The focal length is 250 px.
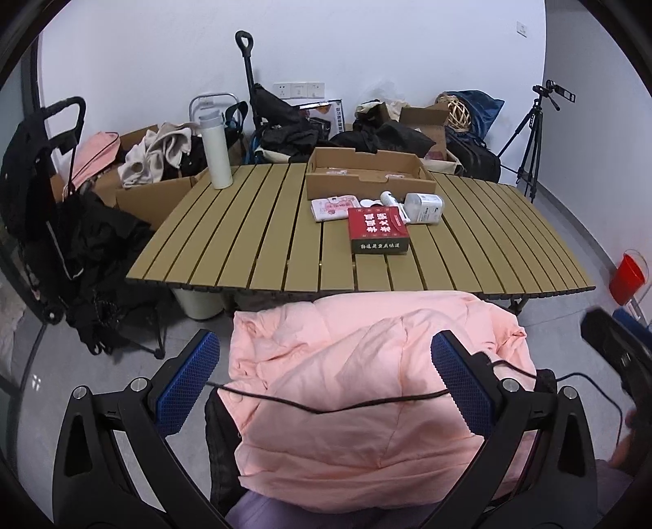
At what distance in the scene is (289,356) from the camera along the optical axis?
1.019 feet

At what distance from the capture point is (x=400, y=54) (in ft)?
2.797

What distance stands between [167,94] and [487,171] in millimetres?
1649

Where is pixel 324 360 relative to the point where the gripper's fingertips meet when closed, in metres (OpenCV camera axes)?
(0.001, 0.062, 0.096)

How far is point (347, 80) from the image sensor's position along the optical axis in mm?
969

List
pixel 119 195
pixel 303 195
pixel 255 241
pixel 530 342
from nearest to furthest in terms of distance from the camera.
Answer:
pixel 255 241
pixel 303 195
pixel 119 195
pixel 530 342

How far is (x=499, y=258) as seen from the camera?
1.440 ft

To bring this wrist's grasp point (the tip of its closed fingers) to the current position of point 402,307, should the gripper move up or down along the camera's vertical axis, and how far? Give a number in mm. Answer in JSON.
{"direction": "down", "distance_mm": 31}

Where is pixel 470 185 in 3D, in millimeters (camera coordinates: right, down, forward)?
(476, -241, 691)

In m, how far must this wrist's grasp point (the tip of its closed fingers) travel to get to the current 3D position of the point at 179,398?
0.082

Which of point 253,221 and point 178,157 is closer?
point 253,221

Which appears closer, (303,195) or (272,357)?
(272,357)

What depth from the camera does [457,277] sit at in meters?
0.403

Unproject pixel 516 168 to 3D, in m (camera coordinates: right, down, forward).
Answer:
(1.222, -0.575, 1.162)

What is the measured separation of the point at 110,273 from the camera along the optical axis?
588mm

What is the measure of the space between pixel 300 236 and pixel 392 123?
1.739ft

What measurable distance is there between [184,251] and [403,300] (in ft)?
1.363

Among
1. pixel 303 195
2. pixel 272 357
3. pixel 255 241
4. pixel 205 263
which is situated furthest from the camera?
pixel 303 195

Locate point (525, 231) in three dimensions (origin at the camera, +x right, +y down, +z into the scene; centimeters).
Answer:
(55.0, -7.7, 51.9)

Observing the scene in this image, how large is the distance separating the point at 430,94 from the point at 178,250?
126.5 centimetres

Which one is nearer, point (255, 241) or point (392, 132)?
point (255, 241)

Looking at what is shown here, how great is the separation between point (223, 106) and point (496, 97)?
4.799ft

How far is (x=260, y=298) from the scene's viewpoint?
0.461m

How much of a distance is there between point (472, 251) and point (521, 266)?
0.131 metres

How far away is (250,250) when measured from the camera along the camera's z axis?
453mm

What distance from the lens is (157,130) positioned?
104.2 cm

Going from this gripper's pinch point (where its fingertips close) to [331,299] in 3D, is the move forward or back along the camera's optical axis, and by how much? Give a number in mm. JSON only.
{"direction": "forward", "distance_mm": 230}
